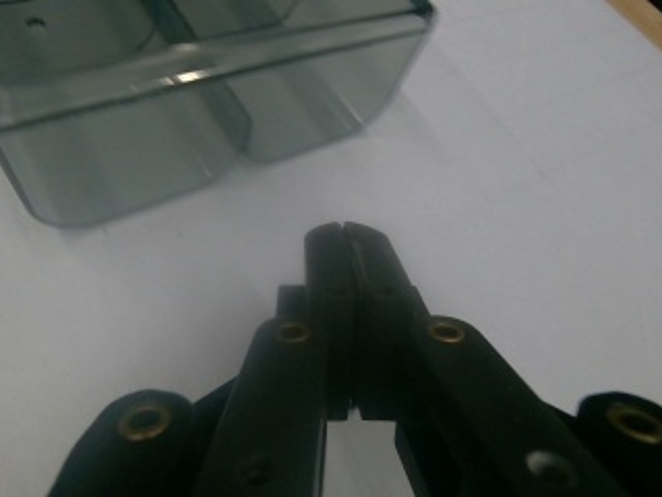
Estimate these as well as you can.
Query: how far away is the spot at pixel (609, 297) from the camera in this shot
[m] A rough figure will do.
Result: 0.17 m
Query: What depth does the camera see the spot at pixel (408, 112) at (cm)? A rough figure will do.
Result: 19 cm
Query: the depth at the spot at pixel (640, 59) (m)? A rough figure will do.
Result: 0.26 m
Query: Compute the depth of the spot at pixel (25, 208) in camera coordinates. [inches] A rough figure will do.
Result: 4 in
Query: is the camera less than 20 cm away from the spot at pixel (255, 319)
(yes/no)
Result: yes
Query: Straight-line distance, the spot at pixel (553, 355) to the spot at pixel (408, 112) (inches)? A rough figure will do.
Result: 4 in
